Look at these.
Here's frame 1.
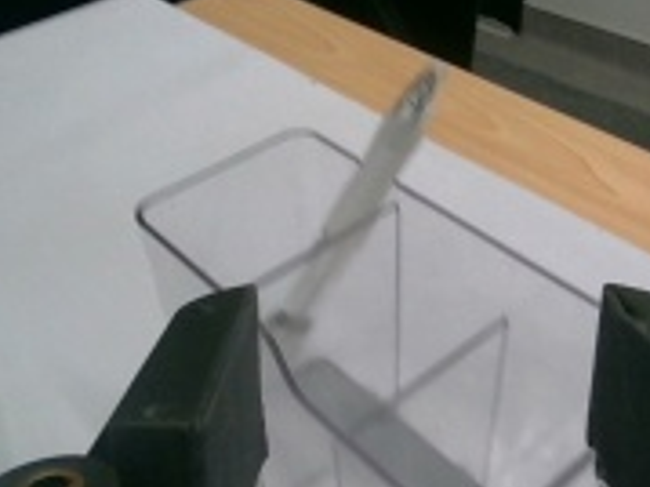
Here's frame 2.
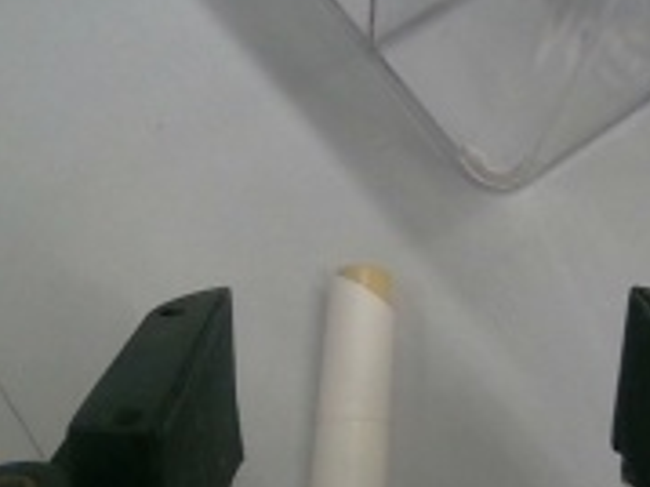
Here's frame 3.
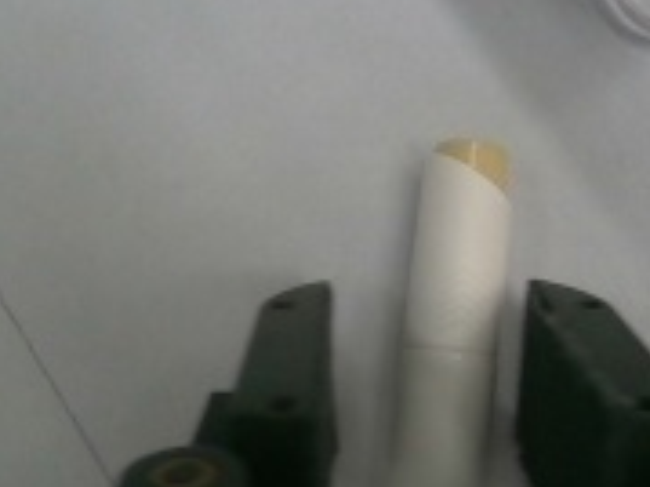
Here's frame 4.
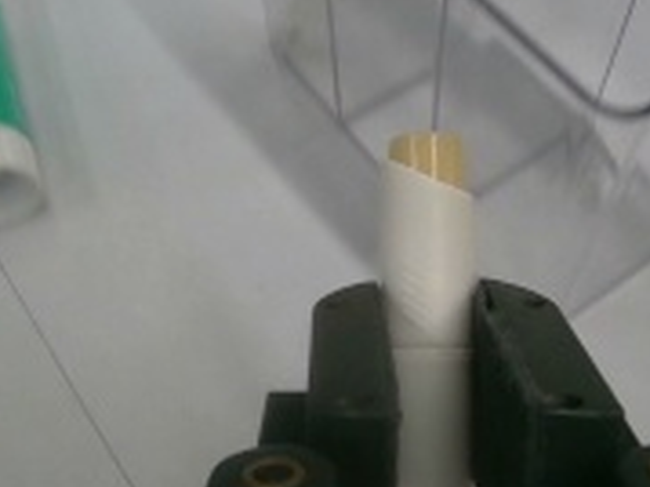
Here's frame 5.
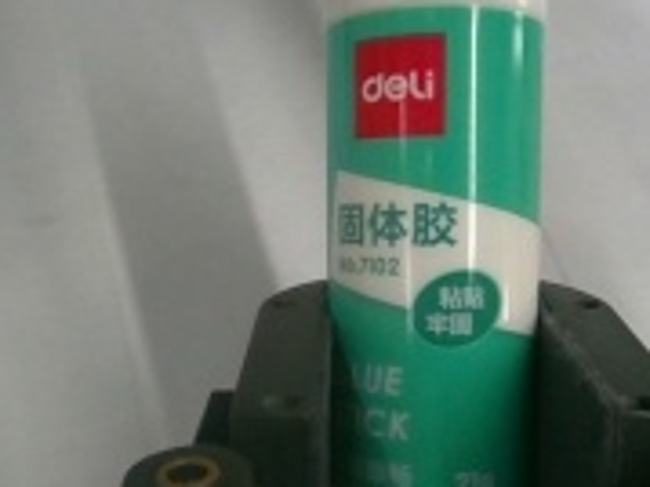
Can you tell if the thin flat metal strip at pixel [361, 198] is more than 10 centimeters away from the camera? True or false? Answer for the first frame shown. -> True
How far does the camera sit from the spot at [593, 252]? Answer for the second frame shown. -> The camera sees the spot at [593, 252] at a depth of 15.5 centimeters.
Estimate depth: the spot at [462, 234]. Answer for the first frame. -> The camera sees the spot at [462, 234] at a depth of 20.3 centimeters.
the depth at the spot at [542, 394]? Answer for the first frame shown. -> Relative to the camera, the spot at [542, 394] sits at a depth of 20.7 centimeters.
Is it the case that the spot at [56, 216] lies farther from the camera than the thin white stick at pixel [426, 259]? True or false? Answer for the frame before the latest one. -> True
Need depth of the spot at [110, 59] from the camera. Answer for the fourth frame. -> The z-distance from the camera to the spot at [110, 59] is 25.1 centimeters.
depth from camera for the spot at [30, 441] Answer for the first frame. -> Seen from the camera, the spot at [30, 441] lies at a depth of 28.2 centimeters.
